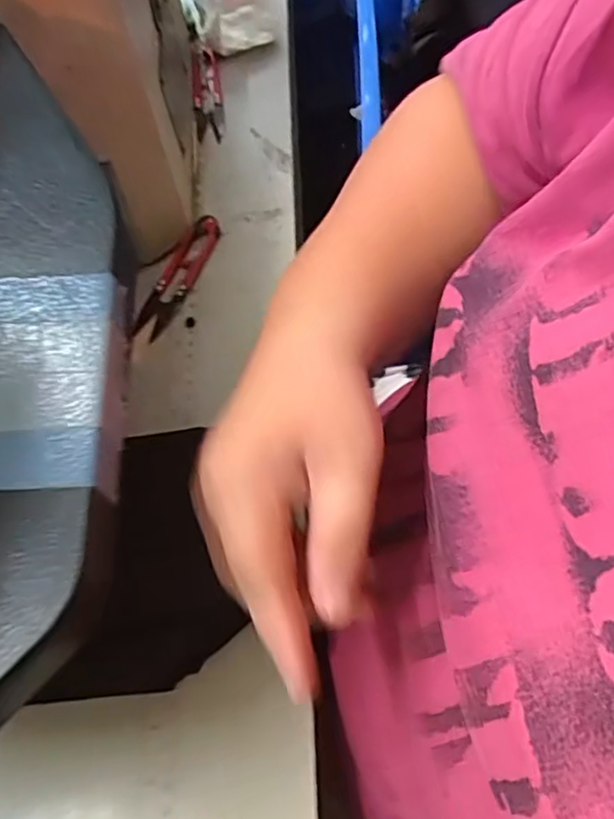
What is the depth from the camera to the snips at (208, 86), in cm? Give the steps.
Opposite edges: (196, 42), (202, 140)
True span parallel to the image plane ≈ 8.1 cm
Span in the image = √((202 - 196)² + (140 - 42)²) = 98 px
Focal length ≈ 650 px
Distance from the camera = focal length · true span / span in the image = 650 · 8.1 / 98 = 53.7 cm
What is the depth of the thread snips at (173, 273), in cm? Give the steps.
Opposite edges: (216, 218), (148, 340)
True span parallel to the image plane ≈ 9.7 cm
Span in the image = √((216 - 148)² + (340 - 218)²) = 140 px
Distance from the camera = focal length · true span / span in the image = 650 · 9.7 / 140 = 45.0 cm
